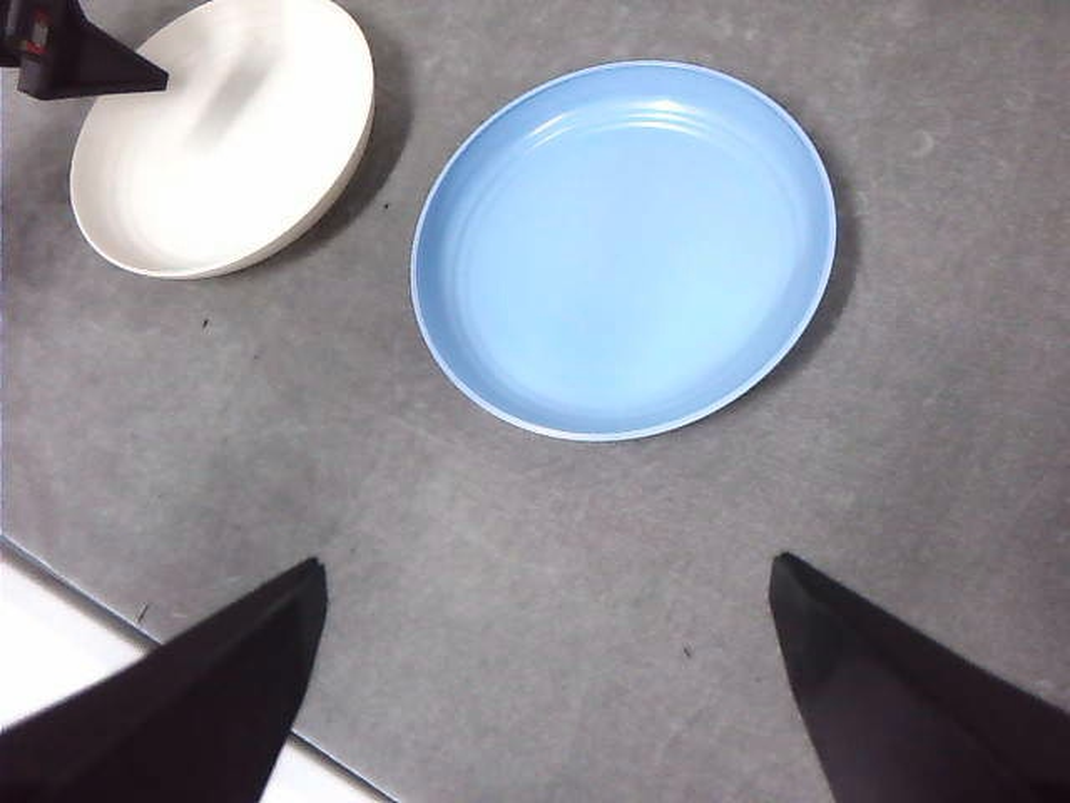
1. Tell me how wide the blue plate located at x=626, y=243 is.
198 mm
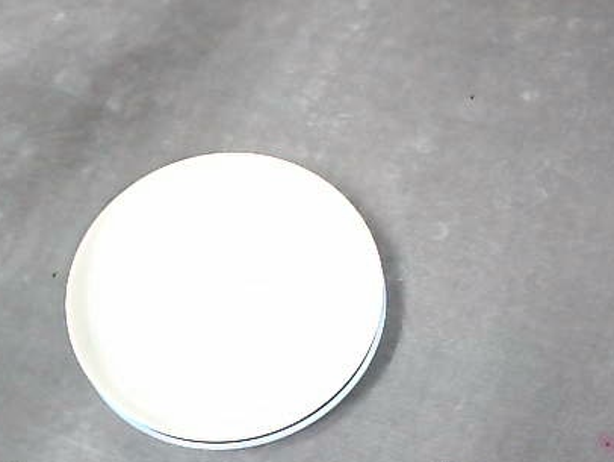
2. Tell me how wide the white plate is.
206 mm
